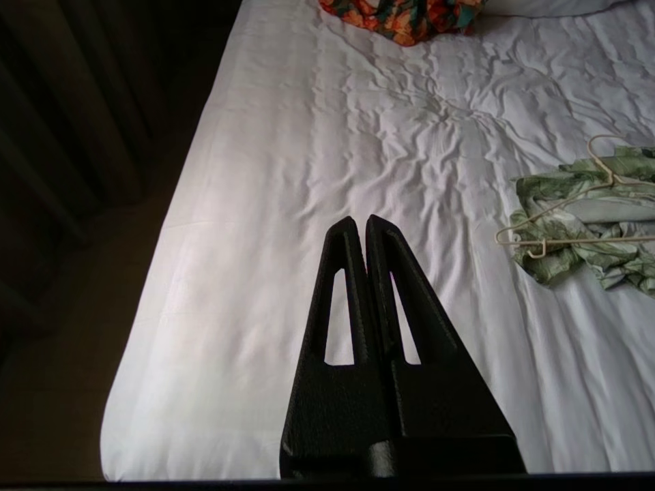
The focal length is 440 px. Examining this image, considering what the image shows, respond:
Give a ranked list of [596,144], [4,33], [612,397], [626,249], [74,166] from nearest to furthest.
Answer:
[612,397] < [626,249] < [596,144] < [4,33] < [74,166]

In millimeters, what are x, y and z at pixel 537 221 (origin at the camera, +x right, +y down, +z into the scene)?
(315, -37, 657)

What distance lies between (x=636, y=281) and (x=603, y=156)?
10.49 inches

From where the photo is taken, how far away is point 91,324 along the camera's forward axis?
1271 millimetres

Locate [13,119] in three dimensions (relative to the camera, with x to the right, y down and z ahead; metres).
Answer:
(-0.728, -0.292, 0.996)

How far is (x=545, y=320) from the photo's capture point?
0.589 m

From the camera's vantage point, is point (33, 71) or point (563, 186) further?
point (33, 71)

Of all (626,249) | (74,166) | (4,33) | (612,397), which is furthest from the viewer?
(74,166)

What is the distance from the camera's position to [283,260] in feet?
2.123

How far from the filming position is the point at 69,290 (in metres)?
1.380

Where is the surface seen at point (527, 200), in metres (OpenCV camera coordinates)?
(0.306, -0.069, 0.676)

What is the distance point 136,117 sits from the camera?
1.492m

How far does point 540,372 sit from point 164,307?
0.502 meters

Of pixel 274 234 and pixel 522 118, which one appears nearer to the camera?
pixel 274 234

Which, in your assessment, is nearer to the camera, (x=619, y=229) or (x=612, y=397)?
(x=612, y=397)

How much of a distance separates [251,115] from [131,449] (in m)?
0.607

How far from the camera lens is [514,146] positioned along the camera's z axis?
79.4 centimetres

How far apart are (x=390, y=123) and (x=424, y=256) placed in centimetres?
31.2

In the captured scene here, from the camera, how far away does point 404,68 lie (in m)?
0.947

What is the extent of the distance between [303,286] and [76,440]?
34.64 inches

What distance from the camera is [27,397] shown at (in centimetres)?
120.2

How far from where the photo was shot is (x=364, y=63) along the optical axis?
95.7 centimetres

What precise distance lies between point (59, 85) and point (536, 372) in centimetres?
118.2
